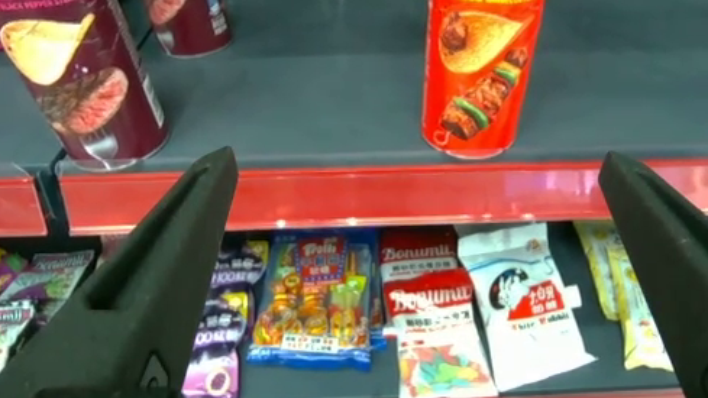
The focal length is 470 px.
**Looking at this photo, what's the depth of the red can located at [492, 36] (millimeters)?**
241 millimeters.

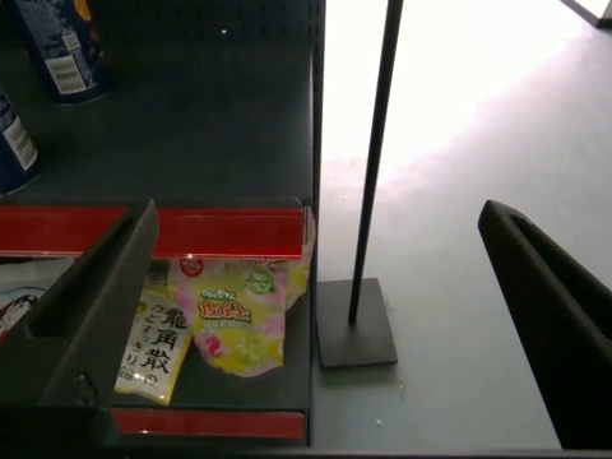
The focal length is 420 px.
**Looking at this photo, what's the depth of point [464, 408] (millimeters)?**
1163 millimeters.

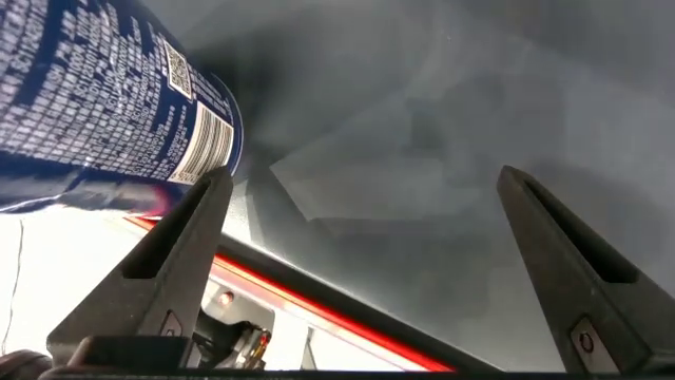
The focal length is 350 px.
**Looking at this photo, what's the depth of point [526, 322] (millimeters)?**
136 millimeters.

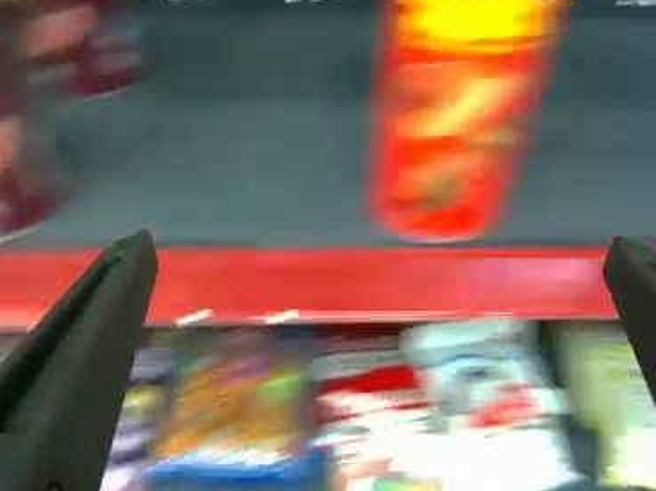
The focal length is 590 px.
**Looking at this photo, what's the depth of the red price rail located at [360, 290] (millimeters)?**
301 millimeters.

